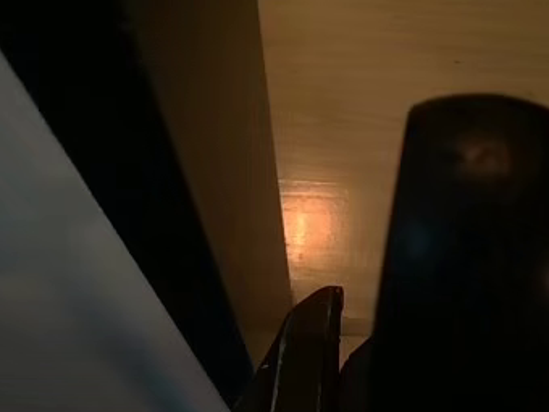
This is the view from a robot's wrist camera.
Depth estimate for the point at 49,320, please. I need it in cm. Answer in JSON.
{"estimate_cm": 31}
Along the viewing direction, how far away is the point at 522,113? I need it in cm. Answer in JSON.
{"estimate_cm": 7}
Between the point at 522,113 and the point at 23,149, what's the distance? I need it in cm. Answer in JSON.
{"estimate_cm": 14}
